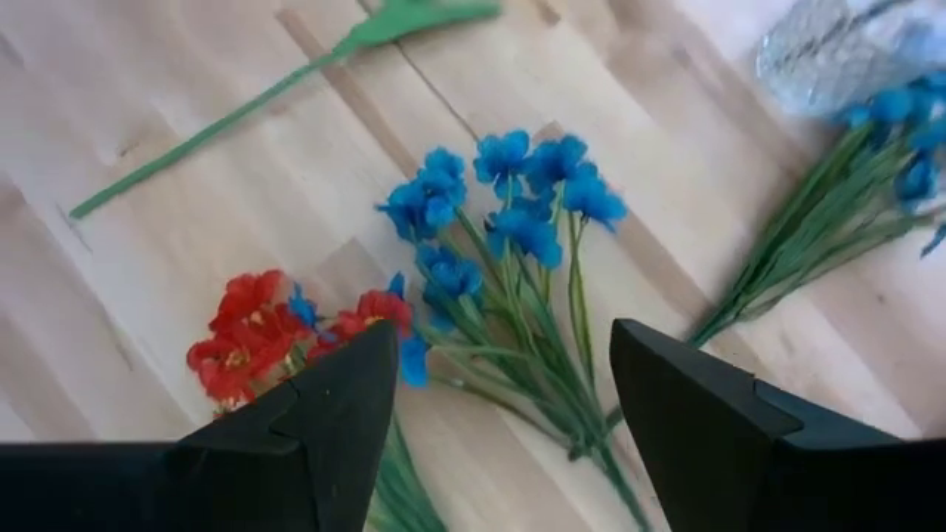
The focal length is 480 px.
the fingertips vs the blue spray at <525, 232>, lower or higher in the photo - Lower.
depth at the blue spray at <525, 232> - 231 mm.
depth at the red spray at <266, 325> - 213 mm.
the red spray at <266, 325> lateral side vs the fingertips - Left.
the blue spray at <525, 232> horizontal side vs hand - Right.
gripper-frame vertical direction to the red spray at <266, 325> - Down.
